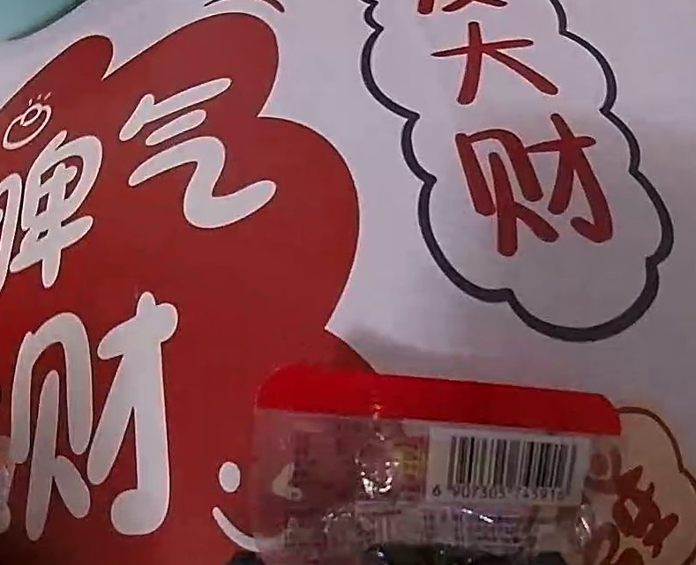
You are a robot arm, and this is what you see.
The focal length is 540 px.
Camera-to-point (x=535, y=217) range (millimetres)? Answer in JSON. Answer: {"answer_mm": 143}
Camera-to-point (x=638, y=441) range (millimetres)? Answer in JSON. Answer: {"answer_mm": 112}
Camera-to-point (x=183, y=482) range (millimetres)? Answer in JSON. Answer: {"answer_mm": 130}
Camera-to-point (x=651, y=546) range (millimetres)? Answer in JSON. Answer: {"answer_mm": 100}
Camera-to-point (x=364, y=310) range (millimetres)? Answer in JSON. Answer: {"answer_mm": 140}
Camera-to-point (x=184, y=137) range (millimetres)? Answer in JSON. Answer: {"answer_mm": 185}
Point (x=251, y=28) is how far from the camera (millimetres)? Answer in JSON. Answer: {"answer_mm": 208}
